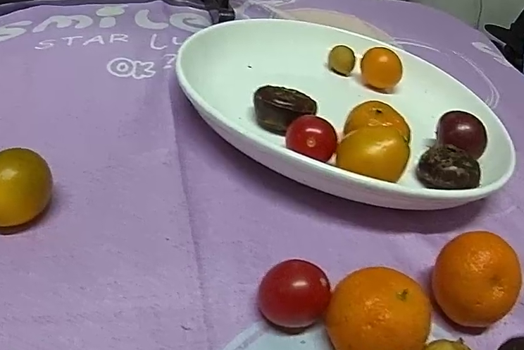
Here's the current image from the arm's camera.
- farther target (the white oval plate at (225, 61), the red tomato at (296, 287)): the white oval plate
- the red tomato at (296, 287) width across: 2.7 cm
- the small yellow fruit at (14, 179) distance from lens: 18.4 cm
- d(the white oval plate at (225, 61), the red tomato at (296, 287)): 22.9 cm
